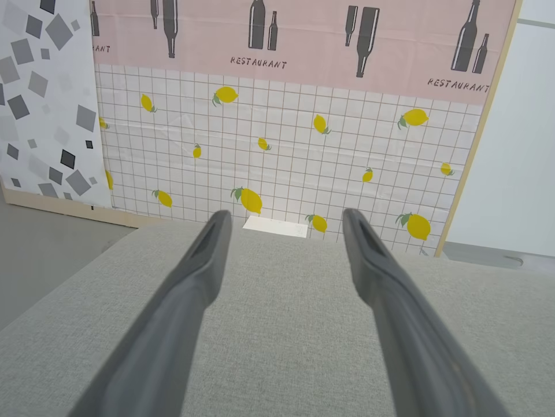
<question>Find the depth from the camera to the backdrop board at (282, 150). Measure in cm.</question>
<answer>94.5 cm from the camera.</answer>
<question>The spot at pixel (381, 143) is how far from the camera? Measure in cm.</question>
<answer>89.0 cm.</answer>
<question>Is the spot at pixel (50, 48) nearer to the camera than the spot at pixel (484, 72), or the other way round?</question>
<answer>That would be the spot at pixel (484, 72).</answer>
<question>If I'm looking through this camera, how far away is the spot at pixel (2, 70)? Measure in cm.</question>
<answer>Its depth is about 98.0 cm.</answer>
